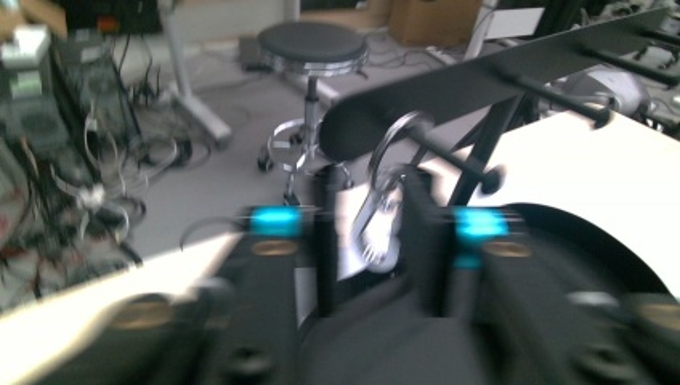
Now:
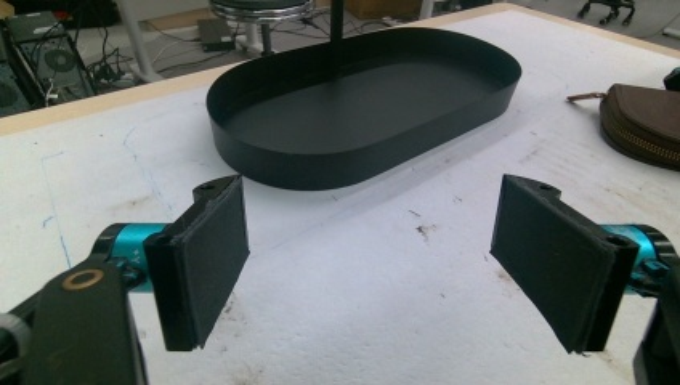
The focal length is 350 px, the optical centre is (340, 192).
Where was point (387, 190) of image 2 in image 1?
out of view
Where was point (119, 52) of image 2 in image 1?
[160, 70]
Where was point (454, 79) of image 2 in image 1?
[569, 278]
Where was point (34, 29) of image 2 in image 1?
[82, 55]
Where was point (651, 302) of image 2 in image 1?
out of view
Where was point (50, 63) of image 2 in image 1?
[93, 88]
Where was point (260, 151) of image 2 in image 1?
out of view
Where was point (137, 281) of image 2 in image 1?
on the gripper
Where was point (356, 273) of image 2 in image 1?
out of view
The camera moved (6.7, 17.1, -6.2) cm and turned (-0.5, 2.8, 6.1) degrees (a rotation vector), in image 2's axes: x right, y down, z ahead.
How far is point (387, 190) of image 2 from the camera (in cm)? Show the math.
In image 1: out of view, so can't triangulate
Depth by eye ≈ 23.6 cm
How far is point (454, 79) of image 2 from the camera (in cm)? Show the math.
In image 1: (569, 278)
Lens distortion: small
With the camera's turn undone = (569, 278) rotated by (0.5, -2.8, -6.1) degrees = (552, 249)
Shift in y = 249 - 79 = 170 px
Pixels from centre = 249 - 192 = 57 px
Depth = (focal length * move down - pixels from centre * move ahead) / shift = (350 * 17.1 - 57 * (-6.2)) / 170 = (5985 - (-353.4)) / 170 = 6338.4 / 170 = 37.3 cm
